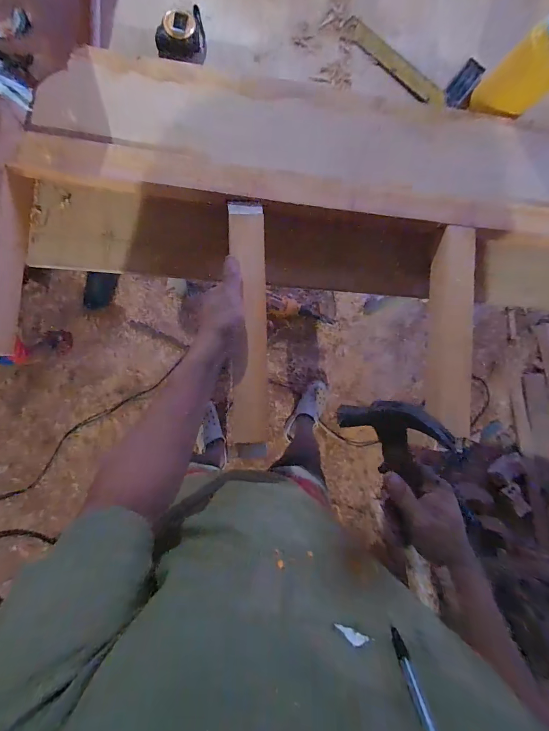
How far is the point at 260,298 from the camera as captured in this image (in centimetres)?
45.5

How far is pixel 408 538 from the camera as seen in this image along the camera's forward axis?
42.6 cm

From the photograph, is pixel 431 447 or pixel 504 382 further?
pixel 504 382

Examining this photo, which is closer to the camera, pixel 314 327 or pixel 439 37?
pixel 439 37

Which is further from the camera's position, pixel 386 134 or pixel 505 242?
pixel 505 242

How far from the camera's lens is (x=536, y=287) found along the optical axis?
60.7cm

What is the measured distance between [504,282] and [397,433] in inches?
15.09

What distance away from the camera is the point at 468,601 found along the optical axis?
0.390 metres

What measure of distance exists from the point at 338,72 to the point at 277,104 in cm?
14.7

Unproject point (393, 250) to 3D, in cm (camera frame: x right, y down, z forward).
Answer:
(18.8, -18.7, 52.5)

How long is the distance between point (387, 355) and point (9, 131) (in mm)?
1412

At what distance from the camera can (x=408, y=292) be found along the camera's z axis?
54.6cm

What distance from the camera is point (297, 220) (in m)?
0.500

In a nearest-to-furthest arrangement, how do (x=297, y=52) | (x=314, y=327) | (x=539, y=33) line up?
(x=539, y=33) < (x=297, y=52) < (x=314, y=327)

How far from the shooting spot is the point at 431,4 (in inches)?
21.84

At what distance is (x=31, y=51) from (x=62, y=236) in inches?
8.77

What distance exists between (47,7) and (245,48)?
1.031 ft

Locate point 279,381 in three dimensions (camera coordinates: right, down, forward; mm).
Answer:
(13, 60, 1373)

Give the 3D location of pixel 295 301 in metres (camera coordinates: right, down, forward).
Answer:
(0.083, -0.271, 1.346)

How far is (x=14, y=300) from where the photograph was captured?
0.450m

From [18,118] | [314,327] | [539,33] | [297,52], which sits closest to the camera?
[18,118]

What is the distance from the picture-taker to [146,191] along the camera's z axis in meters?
0.441

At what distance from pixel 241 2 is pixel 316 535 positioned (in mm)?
819
